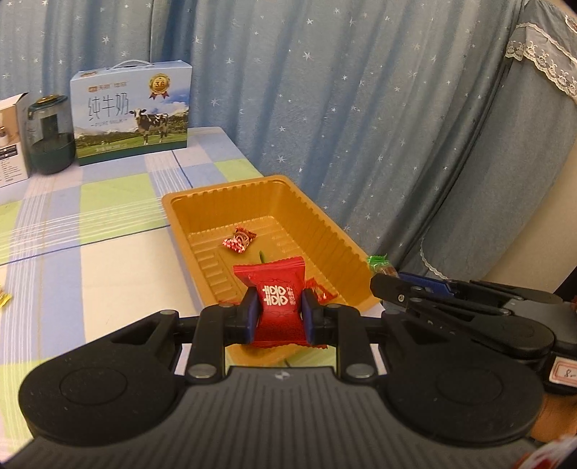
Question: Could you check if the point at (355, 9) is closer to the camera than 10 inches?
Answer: No.

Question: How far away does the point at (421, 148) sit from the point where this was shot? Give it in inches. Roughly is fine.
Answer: It's roughly 37 inches from the lens.

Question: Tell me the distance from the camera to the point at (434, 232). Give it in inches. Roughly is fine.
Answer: Approximately 44 inches.

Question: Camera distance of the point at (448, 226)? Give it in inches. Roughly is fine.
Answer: Estimated at 40 inches.

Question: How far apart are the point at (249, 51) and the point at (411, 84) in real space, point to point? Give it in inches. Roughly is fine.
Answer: My estimate is 24 inches.

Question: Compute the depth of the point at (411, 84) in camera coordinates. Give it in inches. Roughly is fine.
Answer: The point at (411, 84) sits about 32 inches away.

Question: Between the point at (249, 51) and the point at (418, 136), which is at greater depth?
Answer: The point at (418, 136), by depth.

